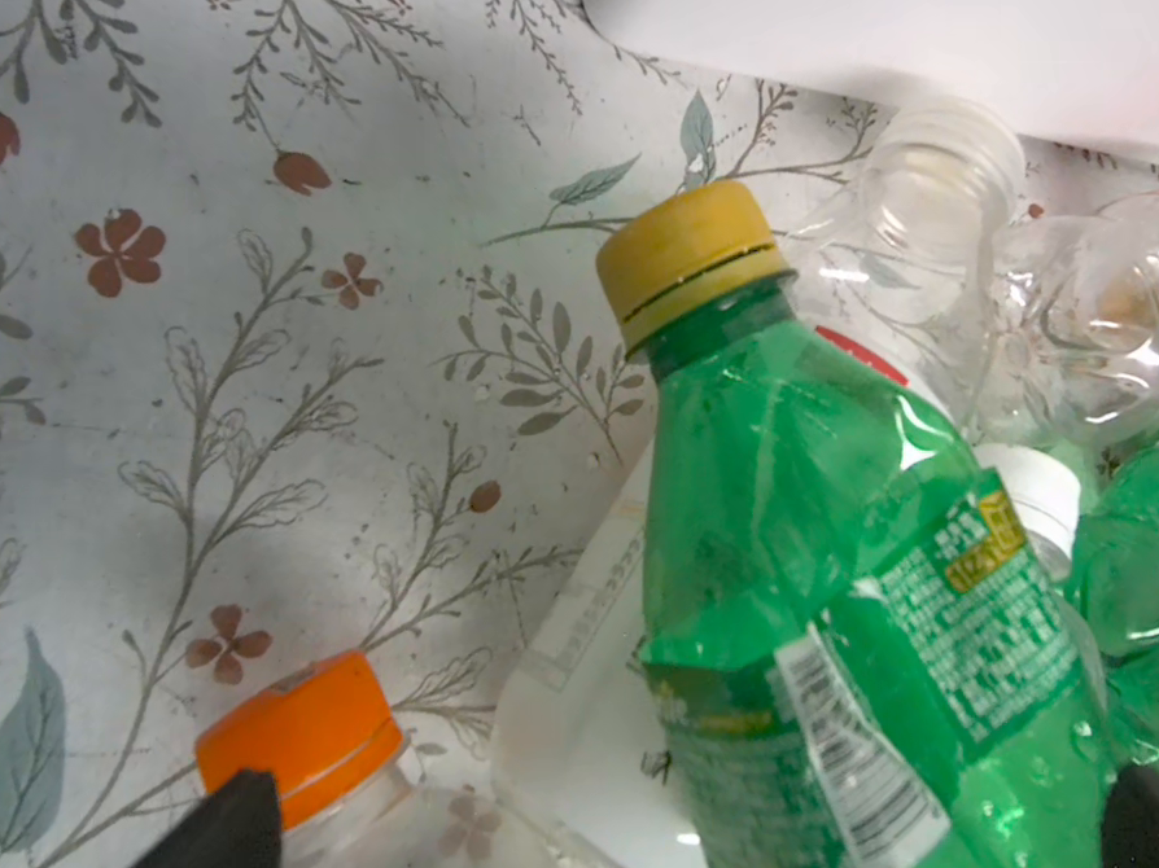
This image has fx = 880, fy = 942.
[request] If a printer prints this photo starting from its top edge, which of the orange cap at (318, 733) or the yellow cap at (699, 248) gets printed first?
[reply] the yellow cap
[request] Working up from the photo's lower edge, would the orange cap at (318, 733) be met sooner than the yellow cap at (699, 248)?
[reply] yes
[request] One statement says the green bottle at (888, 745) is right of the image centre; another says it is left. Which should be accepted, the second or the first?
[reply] the first
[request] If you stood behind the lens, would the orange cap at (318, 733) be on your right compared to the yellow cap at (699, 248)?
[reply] no
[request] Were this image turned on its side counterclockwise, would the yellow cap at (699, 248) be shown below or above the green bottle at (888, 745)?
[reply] below
